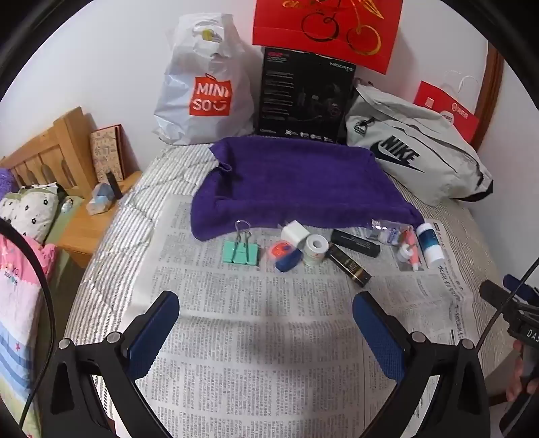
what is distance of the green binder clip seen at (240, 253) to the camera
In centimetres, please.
Approx. 25.8 centimetres.
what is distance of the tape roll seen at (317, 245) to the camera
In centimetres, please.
Approx. 25.5 centimetres.
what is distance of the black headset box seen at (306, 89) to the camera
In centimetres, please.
Approx. 38.2 centimetres.
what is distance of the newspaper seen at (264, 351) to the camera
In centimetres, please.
Approx. 18.0 centimetres.
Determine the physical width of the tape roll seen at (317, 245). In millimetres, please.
Approx. 27 millimetres.
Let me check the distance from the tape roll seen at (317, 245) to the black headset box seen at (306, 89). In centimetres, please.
Approx. 36.9 centimetres.
